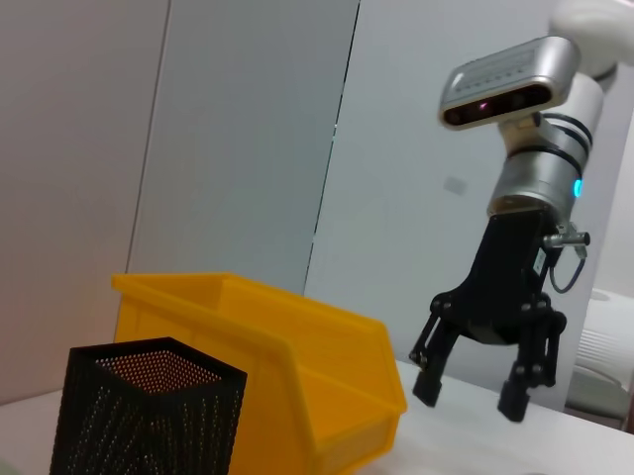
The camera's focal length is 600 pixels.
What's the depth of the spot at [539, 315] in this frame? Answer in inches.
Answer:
16.4in.
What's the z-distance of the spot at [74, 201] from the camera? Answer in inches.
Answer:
20.5in.
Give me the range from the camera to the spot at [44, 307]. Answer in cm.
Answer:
51.5cm.
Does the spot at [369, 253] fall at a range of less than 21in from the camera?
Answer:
Nope.
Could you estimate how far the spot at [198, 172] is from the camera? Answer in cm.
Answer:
66.3cm.
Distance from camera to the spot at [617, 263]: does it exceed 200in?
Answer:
Nope.
